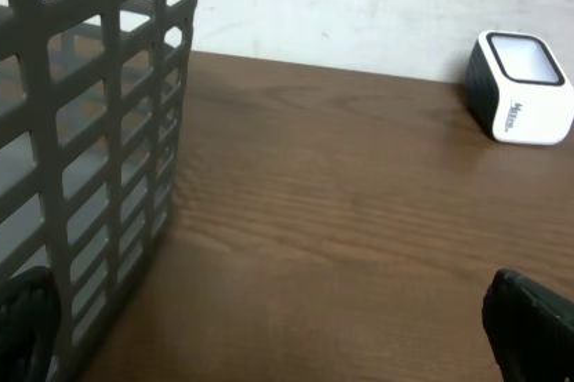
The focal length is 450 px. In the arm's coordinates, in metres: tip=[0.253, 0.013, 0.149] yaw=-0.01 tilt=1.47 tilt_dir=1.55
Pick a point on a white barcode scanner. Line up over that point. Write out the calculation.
White barcode scanner: pixel (522, 99)
Spot straight below the gripper: below the image
Offset right in the image ≈ 0.272 m
Offset up in the image ≈ 0.342 m
Image right, in the arm's axes = (cos(yaw), sin(yaw)) = (cos(-0.01), sin(-0.01)) = (1.000, -0.010)
Image up, in the arm's axes = (-sin(yaw), cos(yaw)) = (0.010, 1.000)
Move = offset right × image right + offset up × image up = 0.272 × (1.000, -0.010) + 0.342 × (0.010, 1.000) = (0.275, 0.339) m
Goal = tip + move = (0.253, 0.013) + (0.275, 0.339) = (0.528, 0.352) m
Distance to move = √(0.275² + 0.339²) = 0.437 m
Lined up to begin with (within 0.02 m)? 0.437 ≥ 0.02, so no
